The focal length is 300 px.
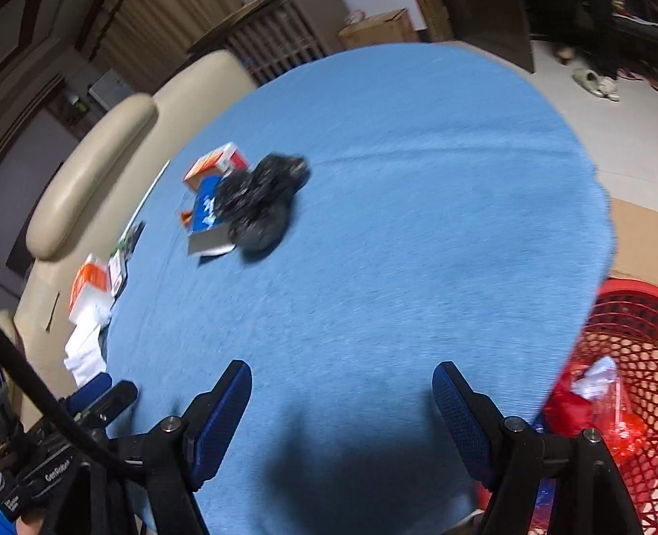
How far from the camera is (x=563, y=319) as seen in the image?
127mm

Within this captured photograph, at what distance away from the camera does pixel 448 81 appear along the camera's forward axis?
296 mm

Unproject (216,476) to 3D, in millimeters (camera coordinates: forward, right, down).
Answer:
(173, -88, 158)

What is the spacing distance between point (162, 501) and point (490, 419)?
9.3cm

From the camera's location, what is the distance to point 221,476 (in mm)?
171

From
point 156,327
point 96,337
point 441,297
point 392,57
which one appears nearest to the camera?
point 441,297

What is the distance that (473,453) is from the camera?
0.069 meters

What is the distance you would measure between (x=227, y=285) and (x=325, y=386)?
0.150 meters

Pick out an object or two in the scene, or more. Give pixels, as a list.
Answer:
- red basket (647, 378)

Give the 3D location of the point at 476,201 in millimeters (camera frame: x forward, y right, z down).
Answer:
(193, 107, -50)

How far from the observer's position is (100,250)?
1.925 ft

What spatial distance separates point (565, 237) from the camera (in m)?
0.147

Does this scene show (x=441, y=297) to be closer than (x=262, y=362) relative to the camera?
Yes

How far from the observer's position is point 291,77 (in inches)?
22.55

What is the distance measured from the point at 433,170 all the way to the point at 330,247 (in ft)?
0.356

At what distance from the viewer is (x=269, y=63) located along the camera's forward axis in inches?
71.77

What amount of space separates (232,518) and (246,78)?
1148 millimetres

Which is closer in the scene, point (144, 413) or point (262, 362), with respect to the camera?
point (262, 362)
